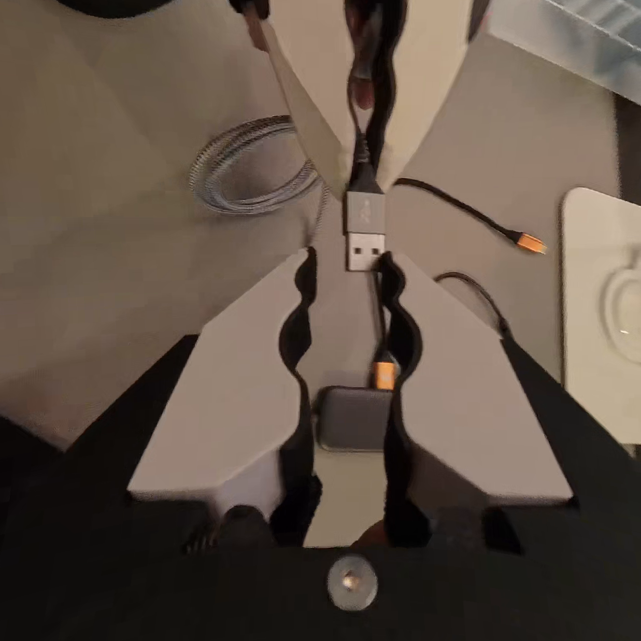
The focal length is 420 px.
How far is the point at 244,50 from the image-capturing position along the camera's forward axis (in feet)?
0.924

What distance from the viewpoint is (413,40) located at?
11.8cm

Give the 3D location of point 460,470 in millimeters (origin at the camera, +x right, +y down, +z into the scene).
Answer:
(23, 23, 66)

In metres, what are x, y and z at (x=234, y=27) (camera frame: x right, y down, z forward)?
(-0.058, -0.204, 0.281)

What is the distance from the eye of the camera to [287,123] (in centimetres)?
20.0

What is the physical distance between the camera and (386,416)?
0.274 metres

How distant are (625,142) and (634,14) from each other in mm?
127

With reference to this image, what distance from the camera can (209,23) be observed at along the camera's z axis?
0.276m

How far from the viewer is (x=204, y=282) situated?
260 mm

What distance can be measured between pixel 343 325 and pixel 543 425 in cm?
21.4

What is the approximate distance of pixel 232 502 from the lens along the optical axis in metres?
0.067

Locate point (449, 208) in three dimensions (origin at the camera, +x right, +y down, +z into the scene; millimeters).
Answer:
(104, -91, 320)

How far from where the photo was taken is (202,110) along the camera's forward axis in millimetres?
270

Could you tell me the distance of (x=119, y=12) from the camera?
0.255 meters
